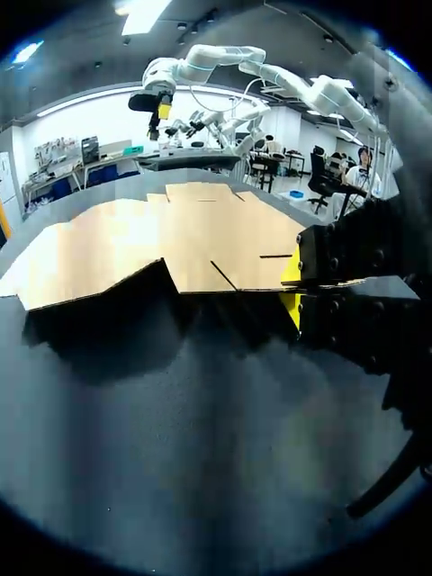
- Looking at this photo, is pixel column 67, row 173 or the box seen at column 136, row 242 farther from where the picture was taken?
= pixel column 67, row 173
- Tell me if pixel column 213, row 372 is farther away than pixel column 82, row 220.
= Nope
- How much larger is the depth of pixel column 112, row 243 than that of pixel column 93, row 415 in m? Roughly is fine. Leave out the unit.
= 0.13
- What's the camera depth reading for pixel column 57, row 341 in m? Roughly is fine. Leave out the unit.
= 0.11
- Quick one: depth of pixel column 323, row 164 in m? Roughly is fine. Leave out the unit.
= 2.26
